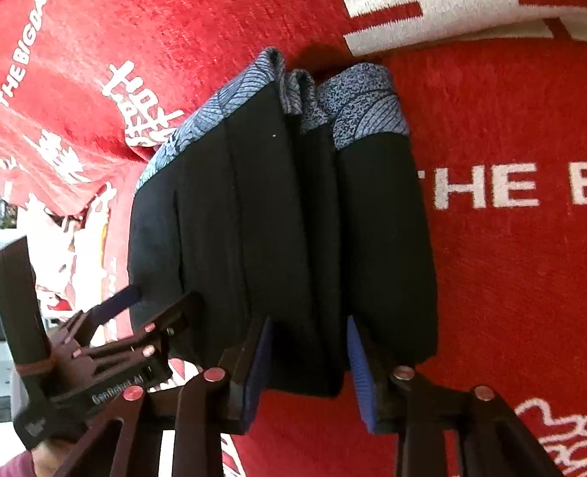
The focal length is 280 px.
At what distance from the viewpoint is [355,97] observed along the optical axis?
0.135 m

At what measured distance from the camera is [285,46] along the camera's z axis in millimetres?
164

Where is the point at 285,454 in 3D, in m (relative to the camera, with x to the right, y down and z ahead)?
(-0.010, 0.182, 0.182)

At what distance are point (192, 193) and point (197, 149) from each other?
0.107 ft

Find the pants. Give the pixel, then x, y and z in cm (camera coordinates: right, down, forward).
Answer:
(270, 238), at (-1.2, 0.0, 13.9)

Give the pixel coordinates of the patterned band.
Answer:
(359, 112)

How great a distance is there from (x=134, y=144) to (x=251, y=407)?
1.326 feet

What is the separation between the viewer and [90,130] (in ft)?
1.086

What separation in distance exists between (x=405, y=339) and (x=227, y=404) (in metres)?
0.082

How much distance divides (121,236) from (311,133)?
0.479 m

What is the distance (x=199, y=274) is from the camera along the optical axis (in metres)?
0.174

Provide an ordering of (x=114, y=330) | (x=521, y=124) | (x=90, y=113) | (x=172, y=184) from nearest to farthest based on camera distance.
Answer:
(x=521, y=124)
(x=172, y=184)
(x=90, y=113)
(x=114, y=330)

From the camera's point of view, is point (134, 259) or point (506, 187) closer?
point (506, 187)

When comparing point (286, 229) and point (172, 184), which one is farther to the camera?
point (172, 184)

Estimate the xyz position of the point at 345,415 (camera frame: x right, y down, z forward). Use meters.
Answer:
(0.033, 0.117, 0.155)

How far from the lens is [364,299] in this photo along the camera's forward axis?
0.397 ft

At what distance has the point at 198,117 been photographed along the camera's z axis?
0.603ft

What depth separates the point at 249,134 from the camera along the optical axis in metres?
0.149

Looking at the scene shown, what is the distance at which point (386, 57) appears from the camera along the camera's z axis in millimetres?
166
